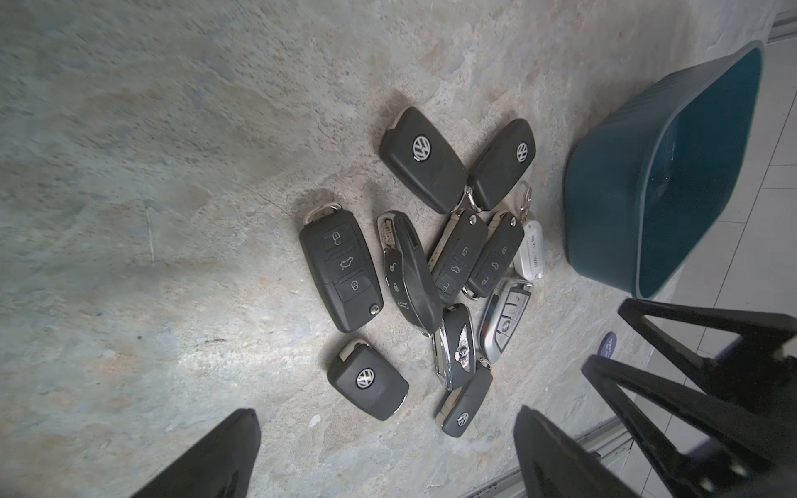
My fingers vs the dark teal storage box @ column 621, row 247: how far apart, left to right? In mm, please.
Right 196 millimetres.
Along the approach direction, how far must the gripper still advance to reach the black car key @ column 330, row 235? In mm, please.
71 millimetres.
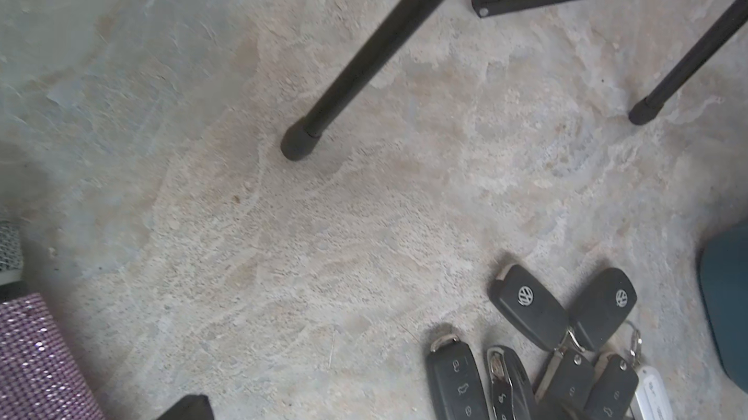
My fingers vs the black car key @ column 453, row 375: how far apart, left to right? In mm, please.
Right 49 millimetres.
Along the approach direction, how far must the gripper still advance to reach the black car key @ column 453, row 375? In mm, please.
91 millimetres.
